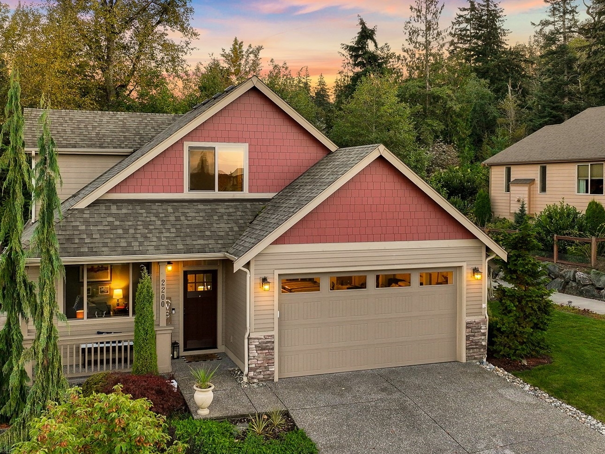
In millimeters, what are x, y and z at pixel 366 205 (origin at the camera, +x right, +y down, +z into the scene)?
(1348, -454, 11192)

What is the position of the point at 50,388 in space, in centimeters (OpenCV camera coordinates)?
(-352, 225, 748)

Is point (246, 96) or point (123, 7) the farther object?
point (123, 7)

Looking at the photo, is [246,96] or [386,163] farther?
[246,96]

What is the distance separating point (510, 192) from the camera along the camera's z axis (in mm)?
27644

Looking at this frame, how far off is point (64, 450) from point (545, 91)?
42257 millimetres

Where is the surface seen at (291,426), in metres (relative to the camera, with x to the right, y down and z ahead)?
(-0.18, 3.22, 8.63)

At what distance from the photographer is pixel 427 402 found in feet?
31.5

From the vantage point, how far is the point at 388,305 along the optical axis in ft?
37.6

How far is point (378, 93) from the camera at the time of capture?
3352 cm

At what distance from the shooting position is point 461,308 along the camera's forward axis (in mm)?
11803

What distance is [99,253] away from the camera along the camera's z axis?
1078cm

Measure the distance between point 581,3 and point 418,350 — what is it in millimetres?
45187

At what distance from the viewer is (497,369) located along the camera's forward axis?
11.4m

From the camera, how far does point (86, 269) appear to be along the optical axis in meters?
11.6

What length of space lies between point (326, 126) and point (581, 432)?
3797cm

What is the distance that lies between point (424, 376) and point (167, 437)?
20.4 feet

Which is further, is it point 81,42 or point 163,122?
point 81,42

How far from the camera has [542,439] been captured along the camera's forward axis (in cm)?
818

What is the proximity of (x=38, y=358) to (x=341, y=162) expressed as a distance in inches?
288

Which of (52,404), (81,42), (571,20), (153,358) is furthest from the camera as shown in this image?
(571,20)

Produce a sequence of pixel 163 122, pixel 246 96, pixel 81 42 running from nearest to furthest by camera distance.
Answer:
pixel 246 96
pixel 163 122
pixel 81 42

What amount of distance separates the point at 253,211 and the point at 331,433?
613 centimetres
